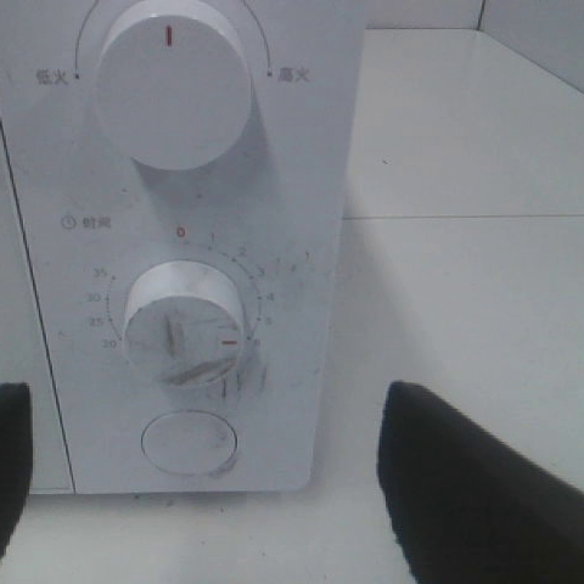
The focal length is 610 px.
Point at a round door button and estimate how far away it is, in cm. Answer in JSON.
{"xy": [185, 442], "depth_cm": 22.7}
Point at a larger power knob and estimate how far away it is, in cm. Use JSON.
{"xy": [174, 83], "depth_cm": 13.8}
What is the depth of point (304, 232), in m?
0.179
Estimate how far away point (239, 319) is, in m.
0.180
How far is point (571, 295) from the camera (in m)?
0.385
